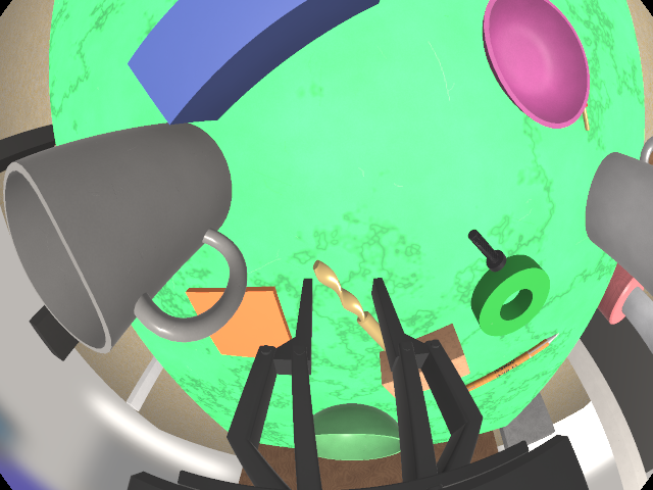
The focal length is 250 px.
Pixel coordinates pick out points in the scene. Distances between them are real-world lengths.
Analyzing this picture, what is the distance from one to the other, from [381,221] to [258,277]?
0.315 feet

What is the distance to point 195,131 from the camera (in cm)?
12.1

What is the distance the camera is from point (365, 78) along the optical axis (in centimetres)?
11.0

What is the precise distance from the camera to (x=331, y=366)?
223mm

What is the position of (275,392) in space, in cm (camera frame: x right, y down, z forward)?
(-6.2, 18.0, 26.1)

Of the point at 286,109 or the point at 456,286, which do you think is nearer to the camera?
the point at 286,109

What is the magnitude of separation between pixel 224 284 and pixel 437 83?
20.0 centimetres

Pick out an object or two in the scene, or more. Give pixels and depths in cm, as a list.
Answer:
- mug (122, 229): 6.3 cm
- block (227, 49): 7.0 cm
- bowl (528, 65): 8.5 cm
- bolt (493, 257): 14.1 cm
- tile (248, 322): 19.3 cm

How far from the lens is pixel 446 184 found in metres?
0.13

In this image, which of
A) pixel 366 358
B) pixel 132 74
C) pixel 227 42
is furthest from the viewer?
pixel 366 358

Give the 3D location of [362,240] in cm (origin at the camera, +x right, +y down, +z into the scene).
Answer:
(2.3, -0.3, 15.5)

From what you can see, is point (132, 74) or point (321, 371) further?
point (321, 371)

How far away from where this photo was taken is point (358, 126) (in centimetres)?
12.3

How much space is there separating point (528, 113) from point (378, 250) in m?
0.12

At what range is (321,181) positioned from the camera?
14.0 cm

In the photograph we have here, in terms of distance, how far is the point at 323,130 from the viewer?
0.13 meters

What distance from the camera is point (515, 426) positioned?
2.988 ft

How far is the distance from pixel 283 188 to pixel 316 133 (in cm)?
3.8
